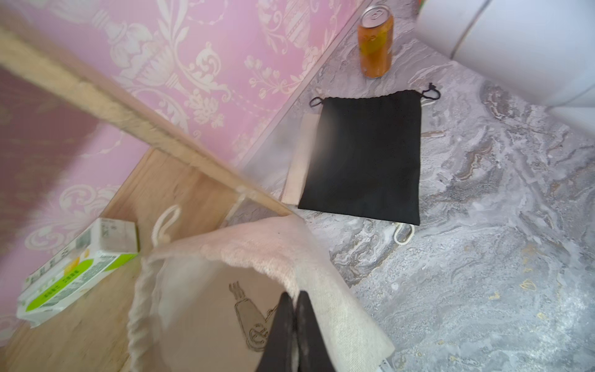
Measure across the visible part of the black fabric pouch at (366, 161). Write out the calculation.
Physical size ≈ 24.0 cm
Edges: (358, 216), (377, 97)
Apparent size = √((377 − 358)² + (216 − 97)²) = 121 px
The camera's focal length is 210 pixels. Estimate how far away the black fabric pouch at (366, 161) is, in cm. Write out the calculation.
Distance = focal length × physical size ÷ apparent size = 210 × 24.0 ÷ 121 = 41.7 cm
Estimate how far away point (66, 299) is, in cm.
25.2
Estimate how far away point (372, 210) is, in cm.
35.8
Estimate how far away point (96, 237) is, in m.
0.231
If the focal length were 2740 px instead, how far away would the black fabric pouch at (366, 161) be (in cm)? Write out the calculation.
Distance = focal length × physical size ÷ apparent size = 2740 × 24.0 ÷ 121 = 543.5 cm
